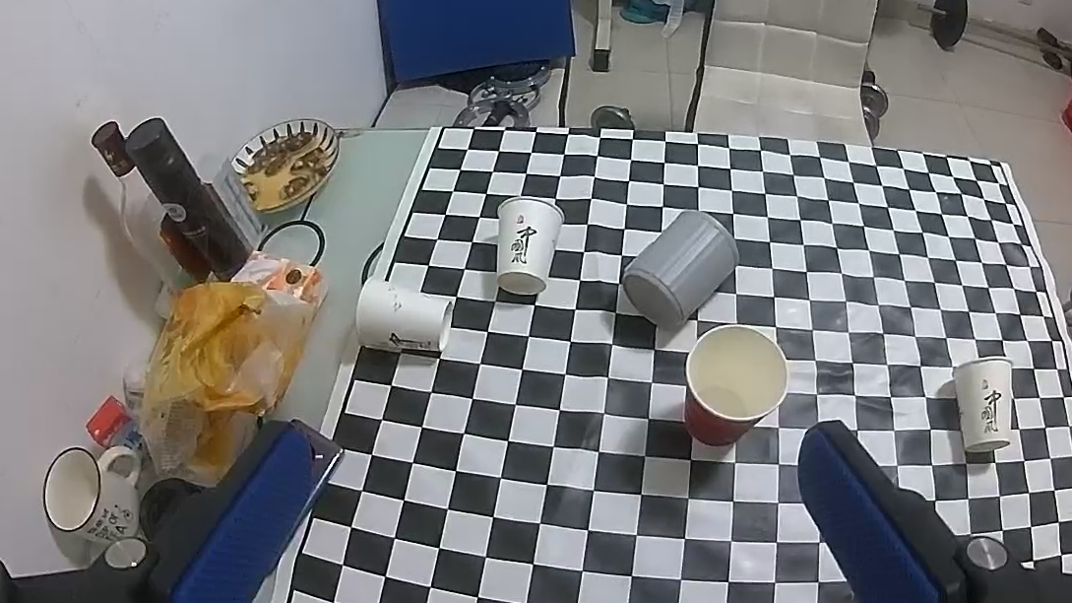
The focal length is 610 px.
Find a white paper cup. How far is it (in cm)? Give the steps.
Location: (528, 223)
Edges: (526, 295), (532, 198)
Span in pixels = √((532 − 526)² + (295 − 198)²) = 97 px
True span ≈ 10.3 cm
Distance from the camera = focal length × true span ÷ span in pixels = 610 × 10.3 ÷ 97 = 64.8 cm
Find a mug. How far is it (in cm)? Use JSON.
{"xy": [91, 494], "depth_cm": 44.9}
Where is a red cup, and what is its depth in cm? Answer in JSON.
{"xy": [735, 369], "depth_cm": 48.7}
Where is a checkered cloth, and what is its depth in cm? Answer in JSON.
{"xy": [523, 538], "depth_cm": 50.2}
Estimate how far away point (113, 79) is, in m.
0.530
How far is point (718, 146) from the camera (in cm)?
78.8
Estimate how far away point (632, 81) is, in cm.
201.7
